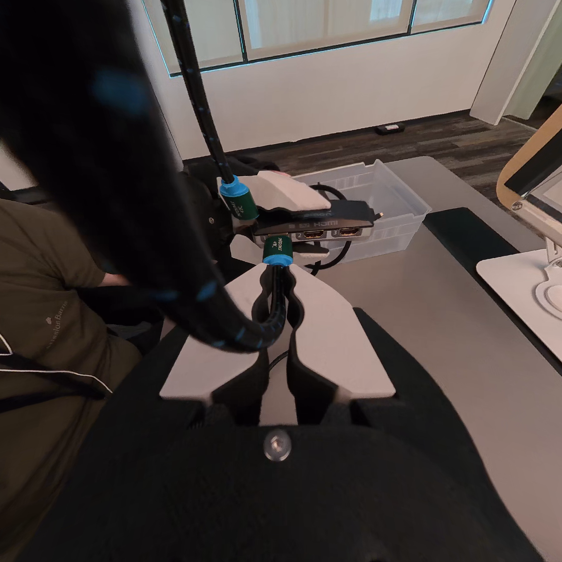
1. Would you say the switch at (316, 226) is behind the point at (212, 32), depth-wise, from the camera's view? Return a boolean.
false
